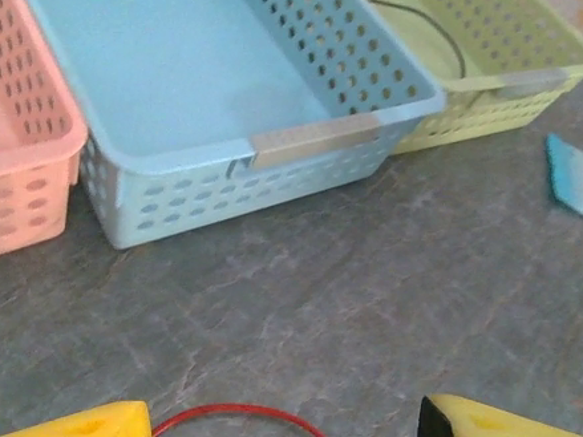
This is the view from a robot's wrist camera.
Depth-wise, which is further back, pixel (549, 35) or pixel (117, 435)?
Pixel (549, 35)
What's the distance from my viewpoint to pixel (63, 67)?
23.0 cm
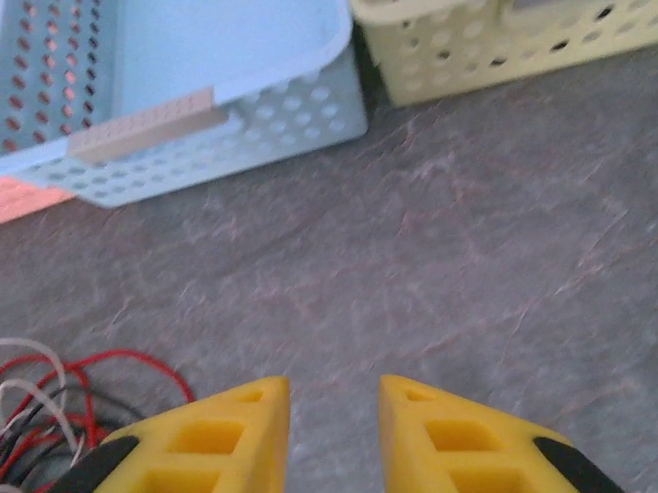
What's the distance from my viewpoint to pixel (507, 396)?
18.7 cm
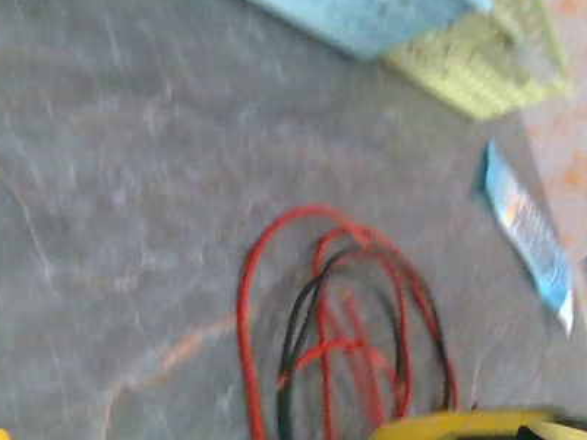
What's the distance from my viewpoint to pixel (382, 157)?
37.1 cm
